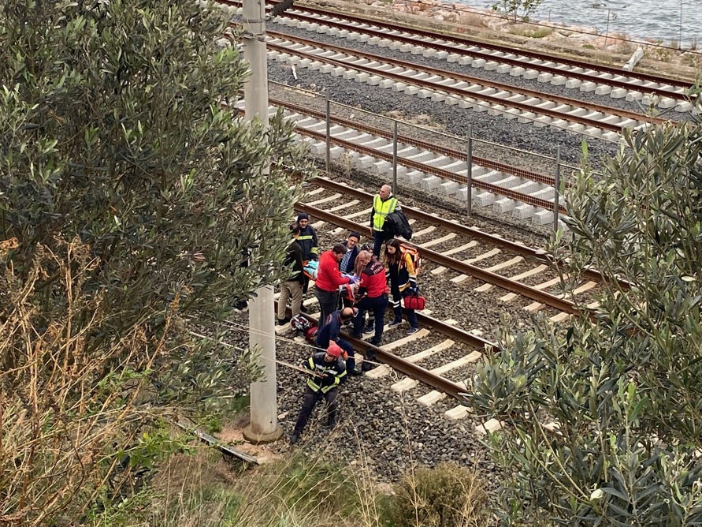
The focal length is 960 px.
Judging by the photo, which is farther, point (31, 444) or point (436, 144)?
point (436, 144)

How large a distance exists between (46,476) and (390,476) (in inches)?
251

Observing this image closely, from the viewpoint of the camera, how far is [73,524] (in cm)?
632

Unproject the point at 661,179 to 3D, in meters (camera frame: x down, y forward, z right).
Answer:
(-0.44, 4.98, 1.62)

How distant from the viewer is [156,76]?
733cm

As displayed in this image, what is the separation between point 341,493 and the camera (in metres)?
10.2

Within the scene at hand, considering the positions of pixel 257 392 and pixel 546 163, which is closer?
pixel 257 392

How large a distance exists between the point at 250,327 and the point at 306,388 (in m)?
1.15

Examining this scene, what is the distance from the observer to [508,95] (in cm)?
2287

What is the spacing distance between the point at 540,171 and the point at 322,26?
13.2 metres

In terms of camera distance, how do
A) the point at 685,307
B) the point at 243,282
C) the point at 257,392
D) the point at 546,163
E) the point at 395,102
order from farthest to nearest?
the point at 395,102, the point at 546,163, the point at 257,392, the point at 243,282, the point at 685,307

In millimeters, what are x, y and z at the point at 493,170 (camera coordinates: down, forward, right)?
(-1792, 18517, 2761)

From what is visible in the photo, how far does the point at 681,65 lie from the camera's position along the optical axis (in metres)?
26.5

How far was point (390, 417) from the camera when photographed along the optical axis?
12017mm

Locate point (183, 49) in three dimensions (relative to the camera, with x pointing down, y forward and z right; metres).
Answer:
(-1.65, 7.41, -1.29)

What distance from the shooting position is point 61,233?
7.66 metres

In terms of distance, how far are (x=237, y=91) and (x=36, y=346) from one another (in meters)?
3.74

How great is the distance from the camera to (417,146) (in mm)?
19533

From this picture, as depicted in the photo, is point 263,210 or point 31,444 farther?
point 263,210

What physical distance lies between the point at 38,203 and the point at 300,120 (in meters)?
15.0

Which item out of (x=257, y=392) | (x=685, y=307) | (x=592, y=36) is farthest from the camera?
(x=592, y=36)

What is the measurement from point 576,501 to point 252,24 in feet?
22.8

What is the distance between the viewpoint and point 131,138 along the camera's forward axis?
23.6ft
